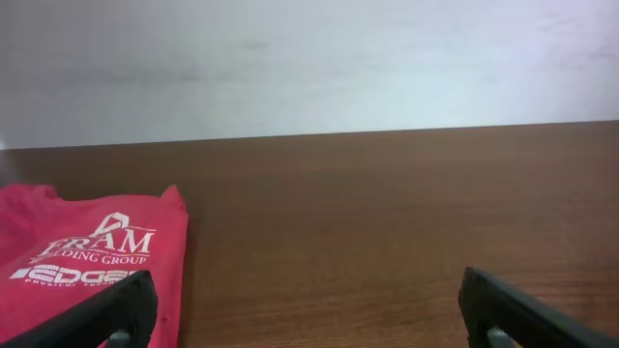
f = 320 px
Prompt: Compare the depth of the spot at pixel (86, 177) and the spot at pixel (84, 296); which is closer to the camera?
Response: the spot at pixel (84, 296)

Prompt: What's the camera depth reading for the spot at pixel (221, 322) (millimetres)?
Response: approx. 272 millimeters

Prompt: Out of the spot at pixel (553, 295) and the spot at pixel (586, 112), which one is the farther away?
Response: the spot at pixel (586, 112)

